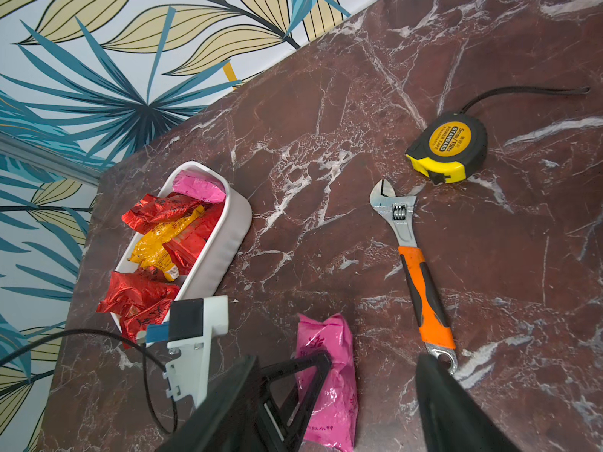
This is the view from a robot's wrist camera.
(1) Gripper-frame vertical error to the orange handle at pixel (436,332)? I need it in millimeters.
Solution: 108 down
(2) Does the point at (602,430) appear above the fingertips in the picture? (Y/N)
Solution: N.
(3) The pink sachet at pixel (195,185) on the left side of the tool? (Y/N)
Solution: Y.
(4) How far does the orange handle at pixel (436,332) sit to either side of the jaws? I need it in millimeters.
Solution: 95 right
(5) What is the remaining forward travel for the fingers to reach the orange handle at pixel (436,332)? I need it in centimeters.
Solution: 11.2
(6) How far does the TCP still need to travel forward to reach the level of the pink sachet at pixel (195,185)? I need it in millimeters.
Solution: 247
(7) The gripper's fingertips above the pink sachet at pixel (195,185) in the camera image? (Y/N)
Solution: N.
